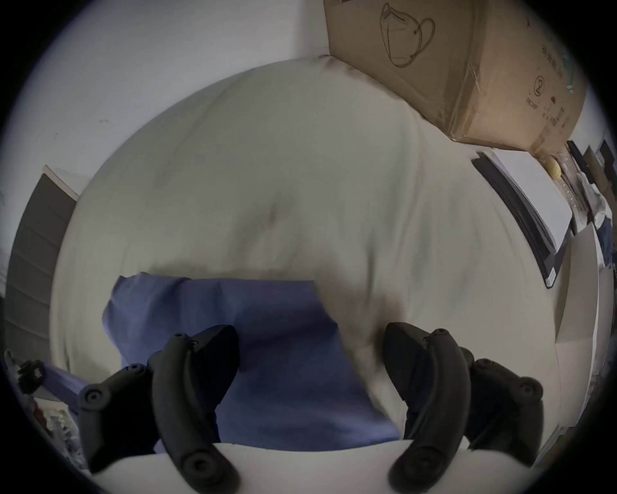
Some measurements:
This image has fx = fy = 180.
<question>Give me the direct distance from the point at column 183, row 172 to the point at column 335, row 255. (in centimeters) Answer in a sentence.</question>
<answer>The distance is about 19.1 centimeters.</answer>
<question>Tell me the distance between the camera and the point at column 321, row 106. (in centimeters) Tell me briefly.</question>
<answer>Maybe 18.4 centimeters.</answer>
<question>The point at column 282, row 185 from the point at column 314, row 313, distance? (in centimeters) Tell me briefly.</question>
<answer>About 9.4 centimeters, straight-line.</answer>
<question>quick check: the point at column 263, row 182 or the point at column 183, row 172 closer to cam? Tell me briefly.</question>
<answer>the point at column 263, row 182</answer>
